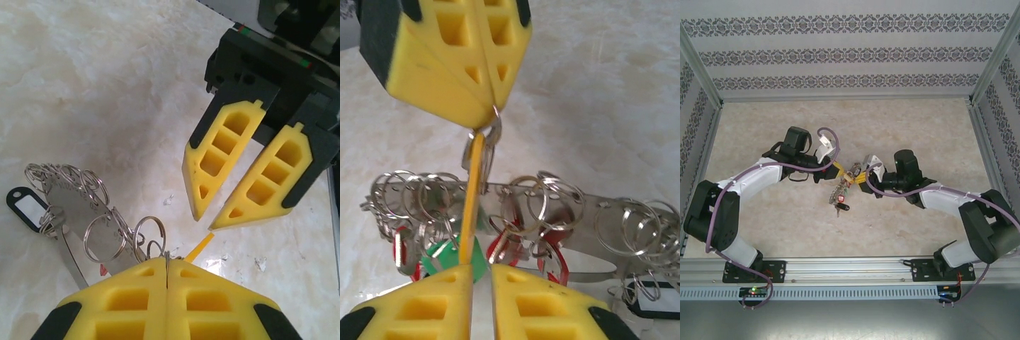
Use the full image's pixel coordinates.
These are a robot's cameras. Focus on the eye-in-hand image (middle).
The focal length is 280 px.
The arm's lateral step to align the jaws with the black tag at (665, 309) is 11.7 centimetres right.
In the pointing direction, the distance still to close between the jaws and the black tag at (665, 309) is 5.1 centimetres.
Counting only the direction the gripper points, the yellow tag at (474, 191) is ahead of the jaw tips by 1.7 centimetres.
